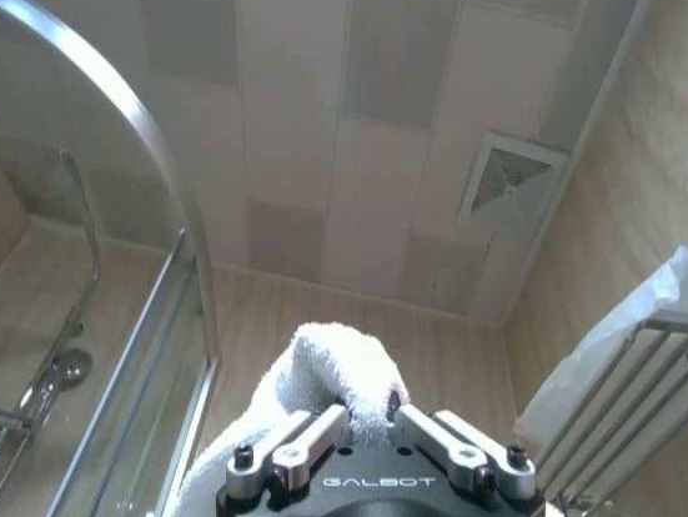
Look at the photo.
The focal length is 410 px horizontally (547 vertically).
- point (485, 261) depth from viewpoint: 1.48 m
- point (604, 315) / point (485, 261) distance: 0.49 m
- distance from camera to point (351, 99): 1.23 m
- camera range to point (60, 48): 0.83 m
